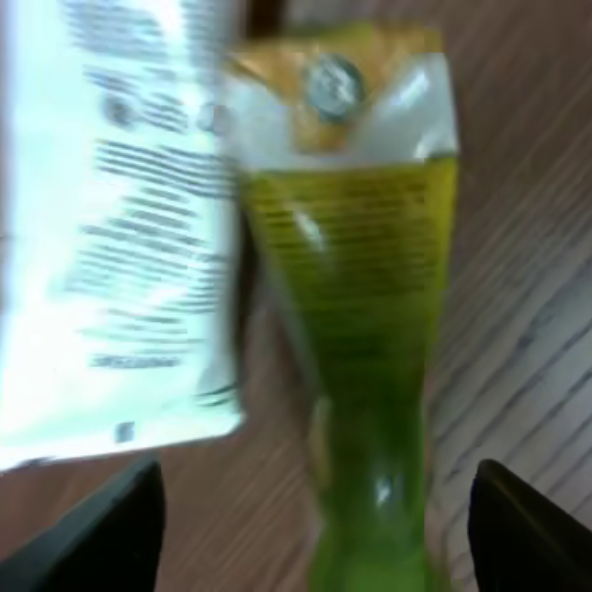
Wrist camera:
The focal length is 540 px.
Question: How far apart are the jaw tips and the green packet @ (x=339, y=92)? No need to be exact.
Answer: Distance is 7cm.

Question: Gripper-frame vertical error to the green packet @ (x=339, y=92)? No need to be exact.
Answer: You'd move 6cm up.

